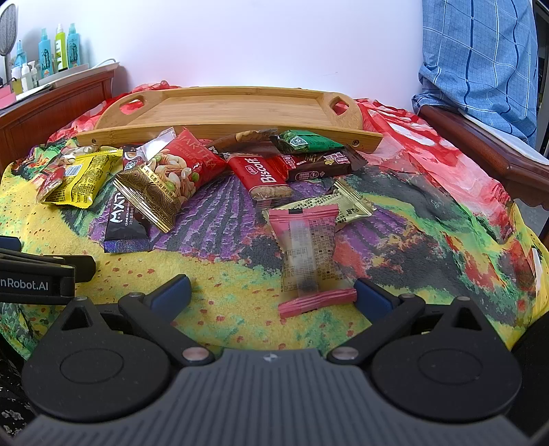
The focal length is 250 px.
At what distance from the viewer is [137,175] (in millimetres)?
175

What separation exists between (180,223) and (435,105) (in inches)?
28.62

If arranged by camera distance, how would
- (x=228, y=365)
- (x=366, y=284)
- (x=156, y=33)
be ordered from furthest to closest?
1. (x=156, y=33)
2. (x=366, y=284)
3. (x=228, y=365)

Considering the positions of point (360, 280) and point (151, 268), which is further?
point (151, 268)

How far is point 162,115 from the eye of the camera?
0.348m

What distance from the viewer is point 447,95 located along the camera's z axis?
51.1 cm

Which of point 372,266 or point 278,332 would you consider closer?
point 278,332

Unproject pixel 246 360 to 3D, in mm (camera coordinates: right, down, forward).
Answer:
(-6, 34, 55)

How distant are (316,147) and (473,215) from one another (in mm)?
181

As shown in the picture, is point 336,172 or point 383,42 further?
point 383,42

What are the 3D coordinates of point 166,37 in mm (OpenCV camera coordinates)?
(-322, -557, 596)

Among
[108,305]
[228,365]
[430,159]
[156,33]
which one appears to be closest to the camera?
[228,365]

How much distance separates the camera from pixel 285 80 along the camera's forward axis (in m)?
0.671

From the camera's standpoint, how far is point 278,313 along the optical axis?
142 millimetres

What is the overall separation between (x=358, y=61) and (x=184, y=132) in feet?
2.100

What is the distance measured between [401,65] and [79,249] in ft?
2.750

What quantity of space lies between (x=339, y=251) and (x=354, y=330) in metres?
0.056

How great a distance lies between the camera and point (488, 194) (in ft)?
0.836

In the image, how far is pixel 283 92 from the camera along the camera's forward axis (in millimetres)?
456

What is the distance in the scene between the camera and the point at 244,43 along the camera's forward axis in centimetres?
61.0

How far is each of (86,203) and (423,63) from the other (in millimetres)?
812

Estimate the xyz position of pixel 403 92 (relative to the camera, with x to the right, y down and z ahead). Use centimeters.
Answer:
(40.1, -38.3, 64.1)

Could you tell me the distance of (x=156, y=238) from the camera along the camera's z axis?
0.575ft
